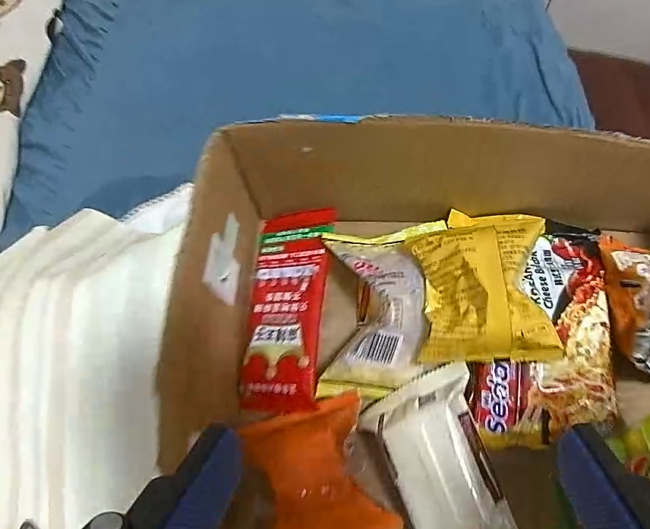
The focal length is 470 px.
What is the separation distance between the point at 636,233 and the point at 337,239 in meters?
0.240

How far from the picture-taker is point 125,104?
0.933 m

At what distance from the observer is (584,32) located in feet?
5.200

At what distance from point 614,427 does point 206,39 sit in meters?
1.176

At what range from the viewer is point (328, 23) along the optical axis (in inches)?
44.99

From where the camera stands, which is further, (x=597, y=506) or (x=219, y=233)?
(x=219, y=233)

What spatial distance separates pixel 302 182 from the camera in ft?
0.998

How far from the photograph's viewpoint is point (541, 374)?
0.823 ft

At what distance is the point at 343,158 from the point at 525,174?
116mm

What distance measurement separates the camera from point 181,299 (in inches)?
9.14

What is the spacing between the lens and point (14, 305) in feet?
1.019

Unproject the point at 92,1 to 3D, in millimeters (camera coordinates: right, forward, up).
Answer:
(-701, 1074, 759)

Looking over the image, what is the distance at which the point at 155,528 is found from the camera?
2.76 inches

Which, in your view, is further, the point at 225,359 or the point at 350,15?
the point at 350,15

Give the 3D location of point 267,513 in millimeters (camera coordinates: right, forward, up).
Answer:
(-40, 260, -153)

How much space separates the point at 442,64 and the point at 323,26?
0.332 m

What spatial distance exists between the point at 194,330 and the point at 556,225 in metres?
0.250

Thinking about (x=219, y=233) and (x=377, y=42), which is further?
(x=377, y=42)

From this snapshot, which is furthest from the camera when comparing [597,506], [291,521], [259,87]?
[259,87]

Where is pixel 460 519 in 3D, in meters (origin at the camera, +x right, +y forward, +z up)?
(0.072, 0.223, -0.142)

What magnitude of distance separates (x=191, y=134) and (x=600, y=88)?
5.286ft

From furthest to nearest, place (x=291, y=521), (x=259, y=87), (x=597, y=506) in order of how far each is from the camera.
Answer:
(x=259, y=87)
(x=291, y=521)
(x=597, y=506)

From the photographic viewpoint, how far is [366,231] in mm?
331
